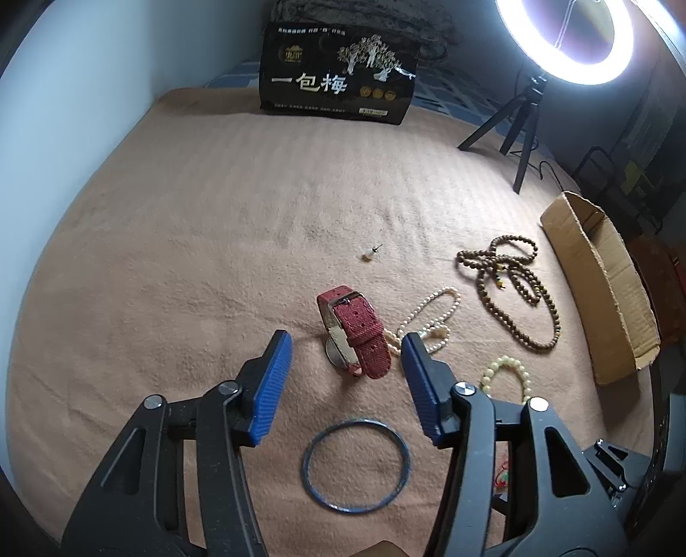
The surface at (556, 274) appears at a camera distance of 25.6 cm.
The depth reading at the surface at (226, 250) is 20.6 cm.
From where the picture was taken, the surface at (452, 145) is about 37.8 cm away.
